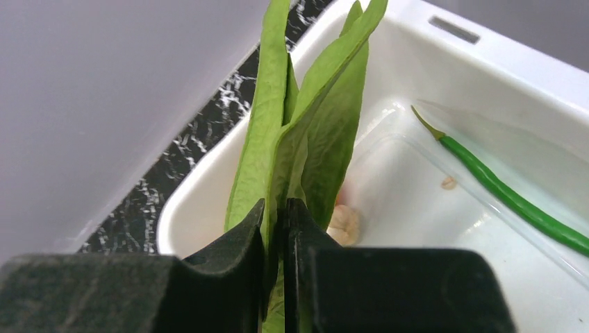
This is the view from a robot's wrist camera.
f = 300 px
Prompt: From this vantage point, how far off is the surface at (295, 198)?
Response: 0.142 m

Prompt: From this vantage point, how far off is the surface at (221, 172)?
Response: 0.302 m

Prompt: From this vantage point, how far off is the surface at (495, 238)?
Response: 0.275 m

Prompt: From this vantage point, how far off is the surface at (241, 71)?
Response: 0.531 m

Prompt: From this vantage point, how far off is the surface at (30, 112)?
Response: 0.451 m

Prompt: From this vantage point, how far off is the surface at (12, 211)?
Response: 0.558 m

